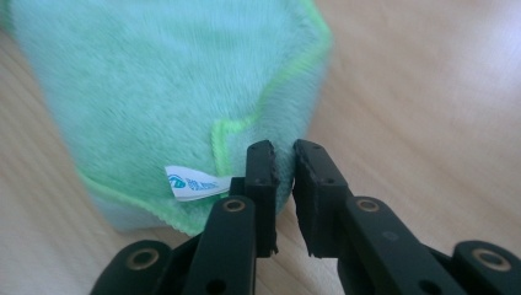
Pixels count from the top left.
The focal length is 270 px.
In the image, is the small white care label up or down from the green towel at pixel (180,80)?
Down.
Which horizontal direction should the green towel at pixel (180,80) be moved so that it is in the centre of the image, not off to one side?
Right.
